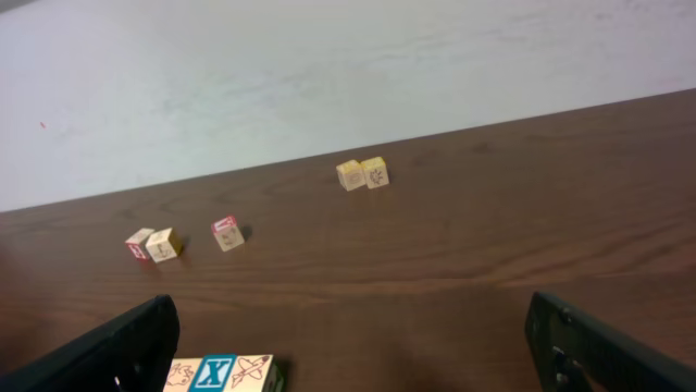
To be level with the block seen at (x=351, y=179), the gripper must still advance 15.0 inches.
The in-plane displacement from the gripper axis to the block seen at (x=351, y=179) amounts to 0.3 inches to the right and 4.4 inches down.
